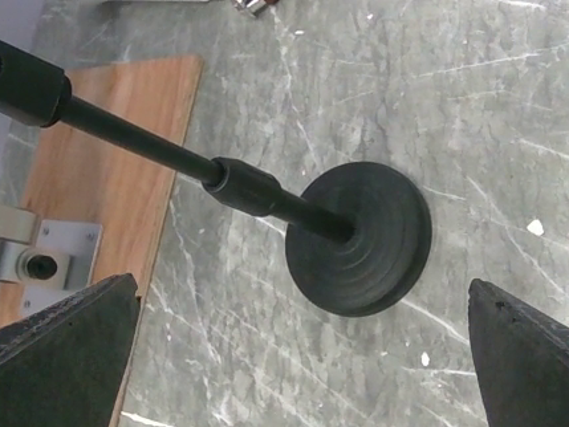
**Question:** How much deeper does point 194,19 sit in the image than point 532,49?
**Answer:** 21.1 centimeters, approximately.

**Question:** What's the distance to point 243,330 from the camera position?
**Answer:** 44.4 centimeters or so.

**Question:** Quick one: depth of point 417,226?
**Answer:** I'd estimate 37.0 centimeters.

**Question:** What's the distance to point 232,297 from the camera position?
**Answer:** Depth: 45.8 centimeters.

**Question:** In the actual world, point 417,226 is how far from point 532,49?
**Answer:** Approximately 13.9 centimeters.

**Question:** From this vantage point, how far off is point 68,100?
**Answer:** About 21.2 centimeters.

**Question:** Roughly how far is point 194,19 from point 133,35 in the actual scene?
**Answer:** I'd say 9.1 centimeters.

